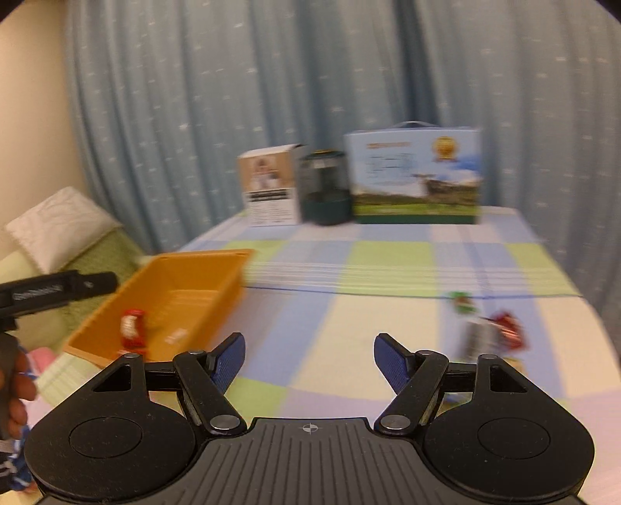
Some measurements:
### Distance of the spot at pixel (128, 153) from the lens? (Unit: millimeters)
1090 mm

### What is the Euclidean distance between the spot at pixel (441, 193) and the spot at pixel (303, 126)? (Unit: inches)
18.1 in

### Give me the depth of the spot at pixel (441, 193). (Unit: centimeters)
53.8 cm

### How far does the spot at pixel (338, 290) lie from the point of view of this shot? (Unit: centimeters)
42.3 cm

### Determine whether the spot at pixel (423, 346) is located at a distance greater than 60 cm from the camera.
No

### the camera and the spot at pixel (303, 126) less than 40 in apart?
Yes

